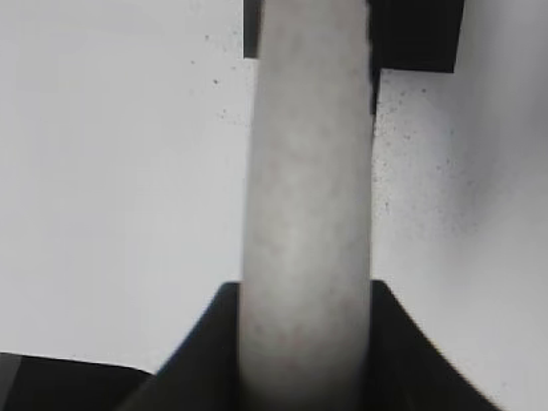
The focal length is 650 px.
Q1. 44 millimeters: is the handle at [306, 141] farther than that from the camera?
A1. Yes.

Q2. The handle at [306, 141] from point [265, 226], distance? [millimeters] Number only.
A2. 13

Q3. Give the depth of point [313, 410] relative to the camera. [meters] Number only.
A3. 0.085

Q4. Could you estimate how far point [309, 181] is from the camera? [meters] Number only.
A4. 0.083

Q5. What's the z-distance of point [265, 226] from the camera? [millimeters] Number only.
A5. 86

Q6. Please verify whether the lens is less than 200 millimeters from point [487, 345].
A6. No.

